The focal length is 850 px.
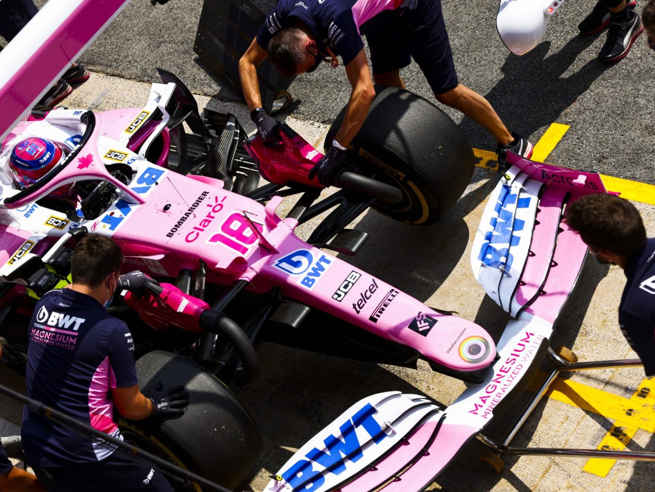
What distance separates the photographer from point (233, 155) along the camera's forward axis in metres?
5.29

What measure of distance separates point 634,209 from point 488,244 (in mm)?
1364

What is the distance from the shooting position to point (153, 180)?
4.80m

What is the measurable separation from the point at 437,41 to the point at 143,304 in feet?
7.72

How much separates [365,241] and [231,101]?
2.52 m

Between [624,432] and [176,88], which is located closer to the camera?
[624,432]

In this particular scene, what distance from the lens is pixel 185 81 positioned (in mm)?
7135

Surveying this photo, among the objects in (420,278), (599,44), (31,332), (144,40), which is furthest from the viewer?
(144,40)

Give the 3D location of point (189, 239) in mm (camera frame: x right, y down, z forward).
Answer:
(-732, -35, 4448)

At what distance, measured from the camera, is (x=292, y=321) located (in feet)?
13.8

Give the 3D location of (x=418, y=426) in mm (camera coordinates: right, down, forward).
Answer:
(403, 802, 3797)

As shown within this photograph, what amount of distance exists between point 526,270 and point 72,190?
2.61m

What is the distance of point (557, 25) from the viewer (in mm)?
6477

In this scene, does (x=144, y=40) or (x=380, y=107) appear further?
(x=144, y=40)

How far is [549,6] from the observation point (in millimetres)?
5530

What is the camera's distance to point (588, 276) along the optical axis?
4.83 m

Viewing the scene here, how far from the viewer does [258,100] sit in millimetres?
5047

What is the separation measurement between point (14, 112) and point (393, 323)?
201cm

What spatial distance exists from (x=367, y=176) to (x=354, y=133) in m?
0.42

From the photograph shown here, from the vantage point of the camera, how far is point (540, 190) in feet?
15.3

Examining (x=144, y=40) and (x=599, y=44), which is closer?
(x=599, y=44)

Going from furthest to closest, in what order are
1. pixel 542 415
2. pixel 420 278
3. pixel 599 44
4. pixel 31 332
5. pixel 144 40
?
pixel 144 40
pixel 599 44
pixel 420 278
pixel 542 415
pixel 31 332

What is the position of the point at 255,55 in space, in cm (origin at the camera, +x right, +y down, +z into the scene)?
(-44, -117, 517)
